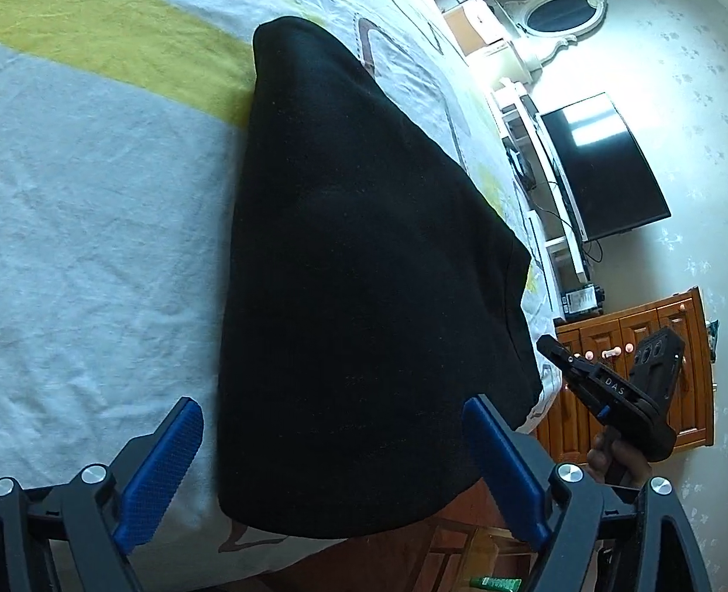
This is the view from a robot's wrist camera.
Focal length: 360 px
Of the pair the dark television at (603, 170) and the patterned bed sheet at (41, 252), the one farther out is the dark television.
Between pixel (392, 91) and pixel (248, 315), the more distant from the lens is pixel (392, 91).
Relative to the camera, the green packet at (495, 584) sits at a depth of 52 centimetres.
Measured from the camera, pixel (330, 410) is 13 centimetres away.
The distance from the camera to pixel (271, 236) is 13 centimetres.
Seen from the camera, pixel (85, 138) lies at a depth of 9 centimetres.
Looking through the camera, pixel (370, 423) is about 14 centimetres away.
